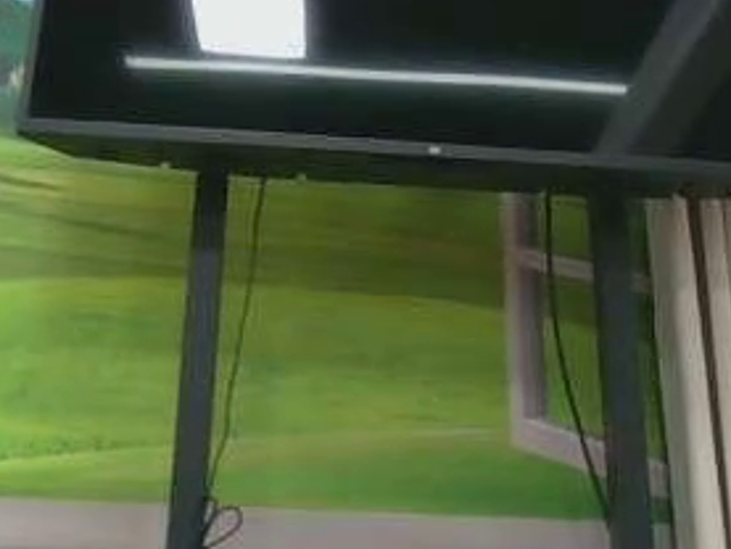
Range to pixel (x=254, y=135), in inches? It's 46.1 inches away.
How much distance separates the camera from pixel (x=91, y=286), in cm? Pixel (x=91, y=286) sits about 132.5 centimetres away.
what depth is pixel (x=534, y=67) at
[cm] Around 124.5 centimetres.
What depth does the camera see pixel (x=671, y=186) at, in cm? I'd say 124.2 centimetres.
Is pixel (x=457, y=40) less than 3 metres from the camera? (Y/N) Y.
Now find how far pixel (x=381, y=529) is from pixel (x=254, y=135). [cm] Estimated: 49.6 centimetres.
